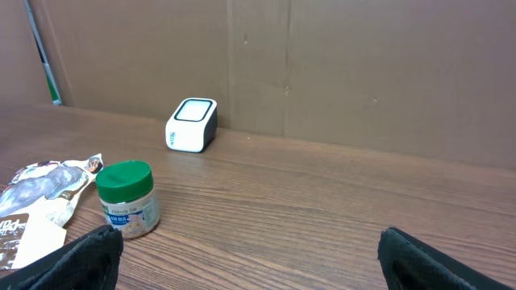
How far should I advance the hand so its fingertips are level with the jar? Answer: around 7.3 inches
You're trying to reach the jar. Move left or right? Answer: left
